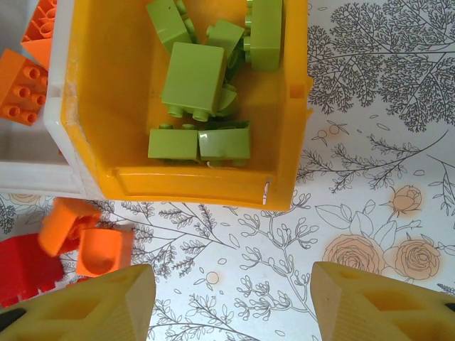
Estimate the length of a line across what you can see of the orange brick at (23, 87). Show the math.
Physical size ≈ 5.1 cm
Edges: (23, 57), (23, 123)
Size in pixels = 123 - 57 = 66 px
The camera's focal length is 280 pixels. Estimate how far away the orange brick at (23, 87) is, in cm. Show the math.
Depth = focal length · physical size / size in pixels = 280 · 5.1 / 66 = 21.6 cm
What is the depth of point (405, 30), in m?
0.197
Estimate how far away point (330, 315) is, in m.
0.078
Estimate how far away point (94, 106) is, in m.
0.151
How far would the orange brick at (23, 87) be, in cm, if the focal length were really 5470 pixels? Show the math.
Depth = focal length · physical size / size in pixels = 5470 · 5.1 / 66 = 422.7 cm
